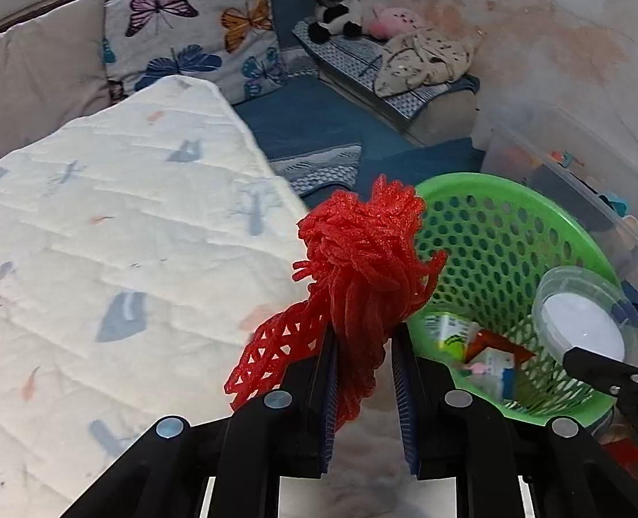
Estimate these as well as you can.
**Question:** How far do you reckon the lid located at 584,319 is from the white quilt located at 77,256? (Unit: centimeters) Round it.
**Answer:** 39 centimetres.

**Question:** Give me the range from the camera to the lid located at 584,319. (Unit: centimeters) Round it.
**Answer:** 19 centimetres.

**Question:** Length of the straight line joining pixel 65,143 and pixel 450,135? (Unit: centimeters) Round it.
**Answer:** 92 centimetres.

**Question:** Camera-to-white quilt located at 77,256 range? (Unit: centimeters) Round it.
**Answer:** 25 centimetres.

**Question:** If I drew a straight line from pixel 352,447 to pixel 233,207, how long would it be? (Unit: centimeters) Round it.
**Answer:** 21 centimetres.

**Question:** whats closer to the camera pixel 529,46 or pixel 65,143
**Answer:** Pixel 65,143.

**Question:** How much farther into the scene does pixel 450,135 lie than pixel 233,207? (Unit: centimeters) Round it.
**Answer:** 62 centimetres.

